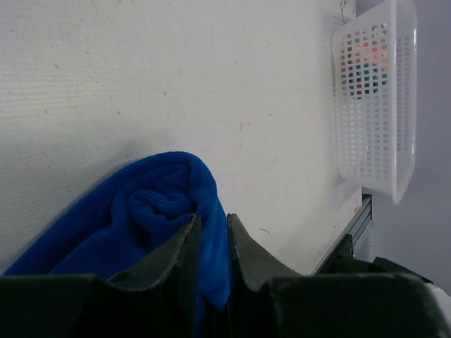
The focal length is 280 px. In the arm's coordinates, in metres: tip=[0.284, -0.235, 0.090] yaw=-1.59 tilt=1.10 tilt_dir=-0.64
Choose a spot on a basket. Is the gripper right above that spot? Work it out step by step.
Basket: at (375, 46)
Spot straight below the gripper: (176, 209)
Error right in the image ~ 0.366 m
Error up in the image ~ 0.214 m
Image right, in the arm's axes = (cos(yaw), sin(yaw)) = (cos(-1.59), sin(-1.59)) = (-0.019, -1.000)
Image up, in the arm's axes = (-sin(yaw), cos(yaw)) = (1.000, -0.019)
Move = error right * image right + error up * image up = 0.366 * (-0.019, -1.000) + 0.214 * (1.000, -0.019) = (0.207, -0.370) m
Target = tip + move = (0.284, -0.235) + (0.207, -0.370) = (0.491, -0.605) m
Distance to move = sqrt(0.207**2 + (-0.370)**2) = 0.424 m
Lined up (within 0.02 m)? 0.424 >= 0.02, so no
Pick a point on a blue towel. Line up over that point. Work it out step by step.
Blue towel: at (139, 207)
Spot straight below the gripper: (176, 209)
Error right in the image ~ -0.015 m
Error up in the image ~ 0.001 m
Image right, in the arm's axes = (cos(yaw), sin(yaw)) = (cos(-1.59), sin(-1.59)) = (-0.019, -1.000)
Image up, in the arm's axes = (-sin(yaw), cos(yaw)) = (1.000, -0.019)
Move = error right * image right + error up * image up = -0.015 * (-0.019, -1.000) + 0.001 * (1.000, -0.019) = (0.001, 0.015) m
Target = tip + move = (0.284, -0.235) + (0.001, 0.015) = (0.285, -0.220) m
Distance to move = sqrt(0.001**2 + 0.015**2) = 0.015 m
Lined up to begin with (within 0.02 m)? 0.015 < 0.02, so yes
